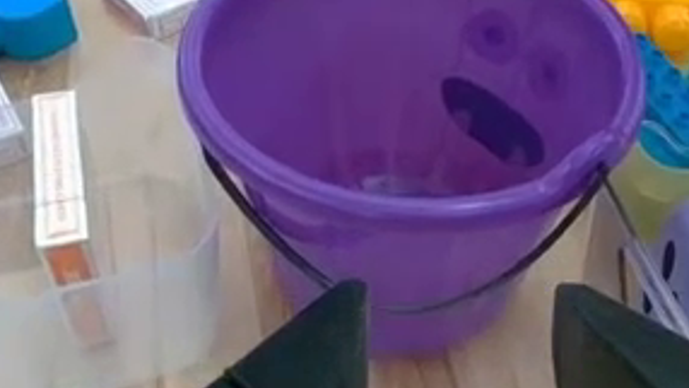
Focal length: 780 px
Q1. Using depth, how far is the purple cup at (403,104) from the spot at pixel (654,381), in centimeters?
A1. About 31.5 cm apart.

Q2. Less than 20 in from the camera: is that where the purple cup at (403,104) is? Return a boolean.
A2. True

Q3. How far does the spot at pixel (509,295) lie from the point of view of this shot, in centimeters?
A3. 33.6 cm or so.

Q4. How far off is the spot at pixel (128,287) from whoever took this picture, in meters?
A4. It's 0.284 m away.

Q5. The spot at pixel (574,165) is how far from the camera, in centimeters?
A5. Maybe 23.3 cm.

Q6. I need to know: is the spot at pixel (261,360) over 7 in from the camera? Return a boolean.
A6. False

